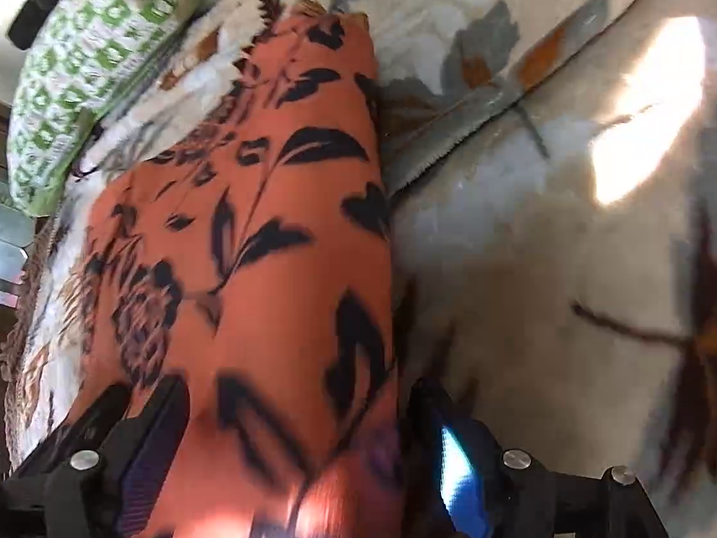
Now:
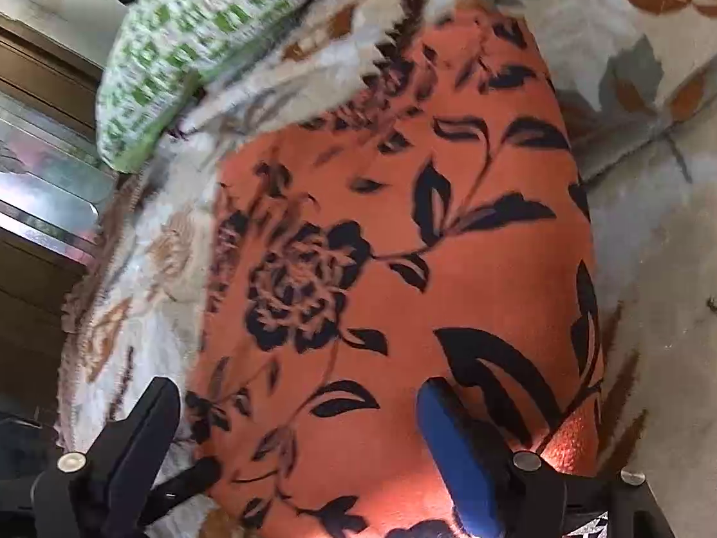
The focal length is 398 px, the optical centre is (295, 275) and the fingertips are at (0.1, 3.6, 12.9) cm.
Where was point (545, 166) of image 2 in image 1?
[315, 182]
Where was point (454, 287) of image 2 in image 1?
[232, 326]
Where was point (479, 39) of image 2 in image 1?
[293, 48]
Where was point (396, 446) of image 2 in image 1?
[195, 484]
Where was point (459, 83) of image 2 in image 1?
[268, 100]
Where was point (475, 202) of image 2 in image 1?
[249, 232]
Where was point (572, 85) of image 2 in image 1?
[412, 71]
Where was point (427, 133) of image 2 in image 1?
[231, 159]
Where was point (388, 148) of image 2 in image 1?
[200, 180]
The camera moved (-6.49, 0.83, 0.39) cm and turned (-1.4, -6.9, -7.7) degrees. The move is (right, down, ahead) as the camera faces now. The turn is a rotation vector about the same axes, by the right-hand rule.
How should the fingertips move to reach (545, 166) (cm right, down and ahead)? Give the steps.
Same point in image 1: (315, 182)
Lens distortion: too large to triangulate
Estimated depth ≈ 12.0 cm
Right of the camera ≈ 9.1 cm
Down from the camera ≈ -3.9 cm
Offset = (right, down, depth) − fingertips = (9.1, -3.9, 12.0) − (0.1, 3.6, 12.9) = (9.0, -7.5, -0.9) cm
Between the fingers? no
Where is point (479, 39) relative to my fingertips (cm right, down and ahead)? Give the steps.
Same point in image 1: (293, 48)
Lens distortion: too large to triangulate
Estimated depth ≈ 16.5 cm
Right of the camera ≈ 9.7 cm
Down from the camera ≈ -12.4 cm
Offset = (right, down, depth) − fingertips = (9.7, -12.4, 16.5) − (0.1, 3.6, 12.9) = (9.6, -16.0, 3.6) cm
Between the fingers? no
